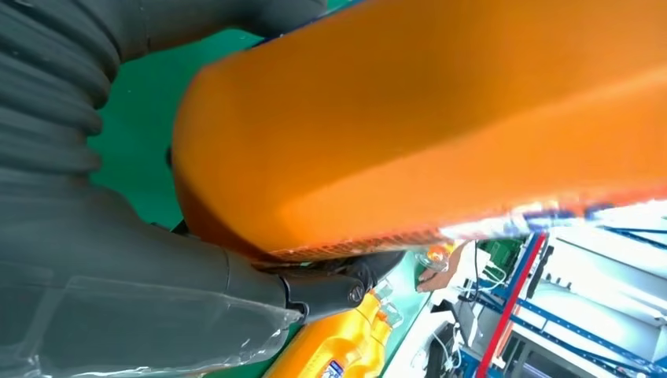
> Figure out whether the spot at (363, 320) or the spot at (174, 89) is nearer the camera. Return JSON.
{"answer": "spot at (174, 89)"}
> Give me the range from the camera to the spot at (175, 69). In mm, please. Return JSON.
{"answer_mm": 218}
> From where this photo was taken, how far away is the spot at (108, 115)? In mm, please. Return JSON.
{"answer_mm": 195}
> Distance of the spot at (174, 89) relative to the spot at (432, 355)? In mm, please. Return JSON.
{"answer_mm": 1159}
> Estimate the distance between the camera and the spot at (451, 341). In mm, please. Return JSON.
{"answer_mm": 1107}
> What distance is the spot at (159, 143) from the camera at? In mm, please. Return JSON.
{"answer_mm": 222}
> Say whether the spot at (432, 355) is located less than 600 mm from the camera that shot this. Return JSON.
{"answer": false}
